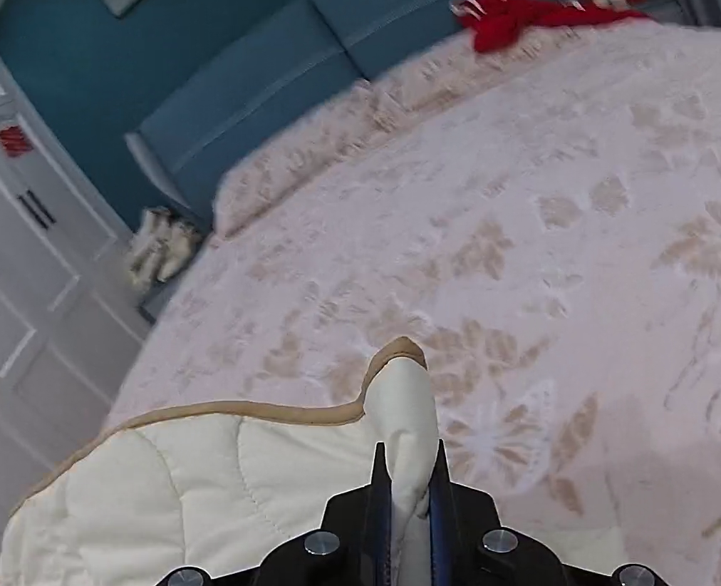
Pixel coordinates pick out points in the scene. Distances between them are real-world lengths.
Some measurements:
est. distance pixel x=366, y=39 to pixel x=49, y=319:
5.3 feet
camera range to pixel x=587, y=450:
0.8 feet
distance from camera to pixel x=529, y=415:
0.9 feet
